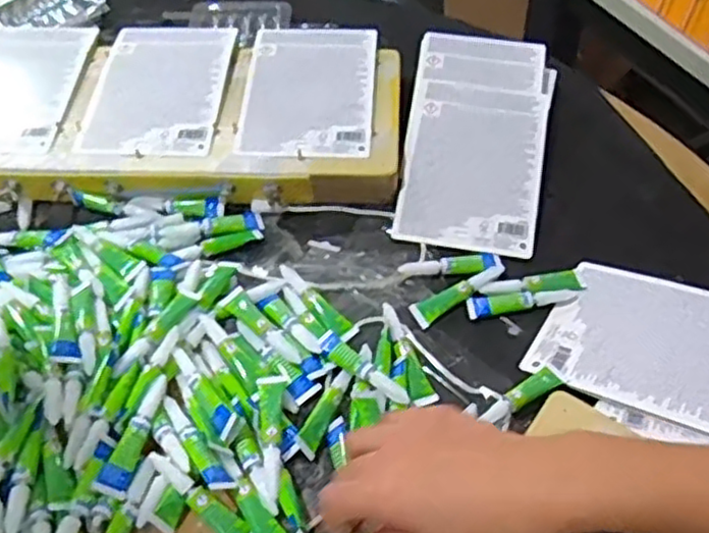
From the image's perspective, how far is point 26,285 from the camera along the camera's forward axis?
0.552 meters

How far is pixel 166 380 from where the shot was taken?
50.0 centimetres

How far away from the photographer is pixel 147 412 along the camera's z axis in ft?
1.572

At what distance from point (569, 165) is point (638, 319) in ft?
0.563

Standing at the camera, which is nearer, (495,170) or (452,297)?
(452,297)

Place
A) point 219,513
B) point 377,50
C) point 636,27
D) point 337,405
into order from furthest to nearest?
point 636,27, point 377,50, point 337,405, point 219,513

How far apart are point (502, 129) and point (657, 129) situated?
157 mm

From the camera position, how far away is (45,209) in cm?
63.3

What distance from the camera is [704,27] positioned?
28.14 inches

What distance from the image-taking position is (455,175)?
61.3 centimetres

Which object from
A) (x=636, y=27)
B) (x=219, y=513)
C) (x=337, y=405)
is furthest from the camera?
(x=636, y=27)

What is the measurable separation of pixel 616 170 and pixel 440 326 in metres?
0.230

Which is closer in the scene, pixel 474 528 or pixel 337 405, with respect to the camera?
pixel 474 528

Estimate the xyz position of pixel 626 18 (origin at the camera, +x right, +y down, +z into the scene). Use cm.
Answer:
(30.5, -27.7, 79.0)

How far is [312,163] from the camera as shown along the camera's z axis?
0.605m

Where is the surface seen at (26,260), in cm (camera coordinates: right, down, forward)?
(-25.9, -0.5, 58.9)

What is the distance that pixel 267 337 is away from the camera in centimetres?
52.1

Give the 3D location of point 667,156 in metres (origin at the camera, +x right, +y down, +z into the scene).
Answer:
(0.285, -0.100, 0.641)

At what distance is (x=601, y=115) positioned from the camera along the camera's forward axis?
67.9 centimetres

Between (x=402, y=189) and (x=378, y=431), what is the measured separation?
262 millimetres

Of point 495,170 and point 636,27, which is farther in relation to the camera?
point 636,27

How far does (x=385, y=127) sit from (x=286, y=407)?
0.261 meters

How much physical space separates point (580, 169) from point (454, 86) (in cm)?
13.7
